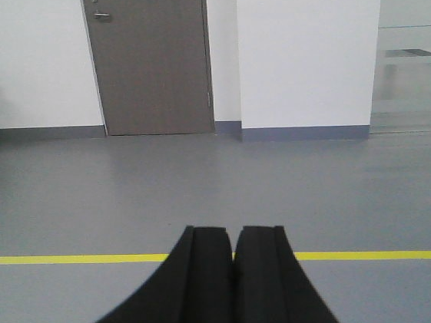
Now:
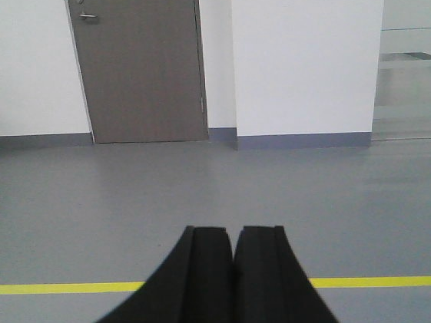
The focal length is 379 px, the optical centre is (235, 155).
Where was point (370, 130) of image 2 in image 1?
[368, 123]
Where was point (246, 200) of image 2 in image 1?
[250, 186]
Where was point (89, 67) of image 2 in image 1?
[102, 63]
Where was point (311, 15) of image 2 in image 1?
[312, 14]
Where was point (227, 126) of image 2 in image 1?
[232, 120]
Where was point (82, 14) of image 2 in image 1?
[96, 13]
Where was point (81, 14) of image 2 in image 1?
[95, 13]
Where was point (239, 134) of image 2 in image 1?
[243, 127]
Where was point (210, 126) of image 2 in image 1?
[216, 119]
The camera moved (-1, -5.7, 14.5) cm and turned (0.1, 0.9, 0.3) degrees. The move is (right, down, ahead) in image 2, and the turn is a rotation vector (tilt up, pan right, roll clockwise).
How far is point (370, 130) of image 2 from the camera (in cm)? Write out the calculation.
Match in image 1: (368, 123)
Lens distortion: small
Corrected for the turn = (368, 123) rotated by (-0.1, -0.9, -0.3) degrees = (361, 123)
Parallax in x = 361 - 370 = -9 px, too small to triangulate
Depth: about 266.8 cm
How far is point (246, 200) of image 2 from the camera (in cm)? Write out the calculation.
Match in image 1: (250, 186)
Lens distortion: small
Corrected for the turn = (250, 186) rotated by (-0.1, -0.9, -0.3) degrees = (244, 187)
Parallax in y = 187 - 200 = -13 px
Pixels from centre = 187 - 155 = 32 px
Depth = (focal length * move down - pixels from centre * move ahead) / parallax = (379 * (-5.7) - 32 * 14.5) / (-13) = (-2160.3 - 464) / (-13) = -2624.3 / (-13) = 201.9 cm
